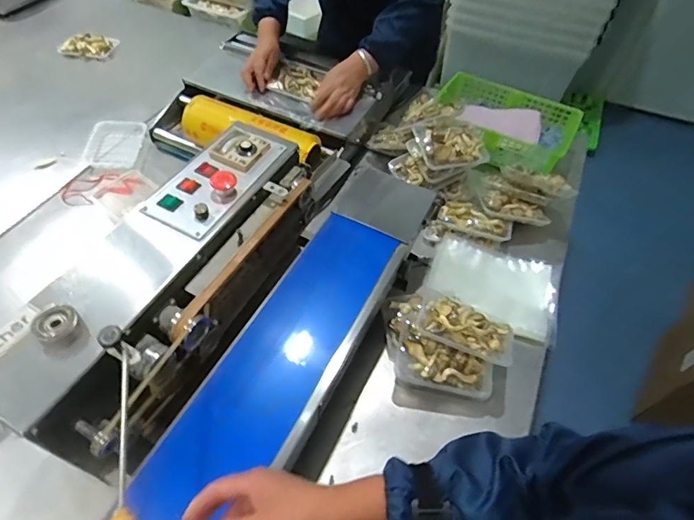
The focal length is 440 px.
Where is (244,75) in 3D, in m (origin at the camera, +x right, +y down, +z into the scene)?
(-0.262, -0.472, 1.128)

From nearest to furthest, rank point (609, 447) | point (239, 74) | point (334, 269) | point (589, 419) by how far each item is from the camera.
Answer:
point (609, 447)
point (334, 269)
point (239, 74)
point (589, 419)

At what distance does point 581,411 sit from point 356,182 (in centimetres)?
148.7

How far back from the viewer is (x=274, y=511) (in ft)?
1.332

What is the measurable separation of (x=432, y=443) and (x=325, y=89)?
2.663ft

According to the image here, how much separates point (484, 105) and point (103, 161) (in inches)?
39.99

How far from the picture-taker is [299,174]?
0.756 m

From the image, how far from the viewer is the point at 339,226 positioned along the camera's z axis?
78.7cm

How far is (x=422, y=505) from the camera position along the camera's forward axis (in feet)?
1.321

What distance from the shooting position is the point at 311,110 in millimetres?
1084

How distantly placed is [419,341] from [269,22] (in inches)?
36.21

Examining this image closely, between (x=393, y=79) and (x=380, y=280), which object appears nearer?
(x=380, y=280)

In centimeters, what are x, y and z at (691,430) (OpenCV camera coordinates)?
(24.0, 11.9, 31.6)

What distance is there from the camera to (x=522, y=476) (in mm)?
390

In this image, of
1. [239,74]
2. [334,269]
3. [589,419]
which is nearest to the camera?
[334,269]

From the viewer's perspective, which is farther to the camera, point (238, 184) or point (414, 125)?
point (414, 125)

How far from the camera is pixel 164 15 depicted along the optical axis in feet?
5.301

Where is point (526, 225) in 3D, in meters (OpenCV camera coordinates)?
(0.394, -0.077, 0.987)

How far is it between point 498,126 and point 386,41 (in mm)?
396

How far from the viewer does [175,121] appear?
1149 millimetres

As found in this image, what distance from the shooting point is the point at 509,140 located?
1.092 metres

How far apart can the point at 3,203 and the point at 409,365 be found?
0.985 metres
